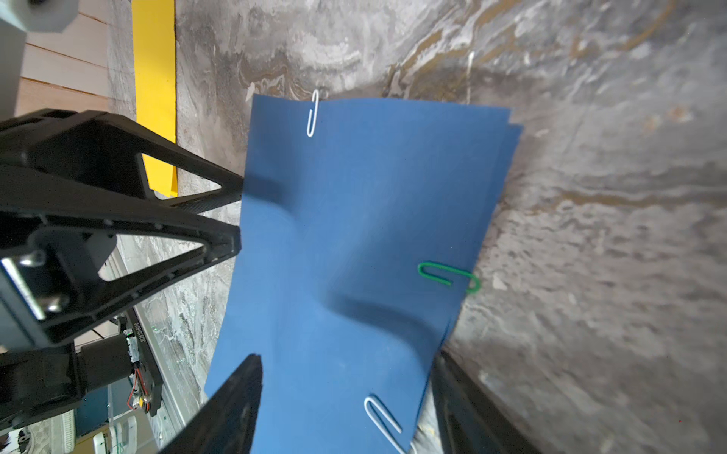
How far forward must the end effector still travel before its fingertips draw even with the silver paperclip at (314, 98) in centimeters? Number only. Answer: 7.9
Is the pointing axis of your fingers within 2 centimetres of the green paperclip at (425, 263)? Yes or no? Answer: No.
how much sideways and how much vertical for the gripper to target the silver paperclip at (314, 98)
(Unit: centimeters) Answer: 1.9 to the left, then 8.3 up
Tell me how much farther the gripper must advance to line up with the green paperclip at (425, 263). (Unit: centimeters) Number only. Answer: 1.6
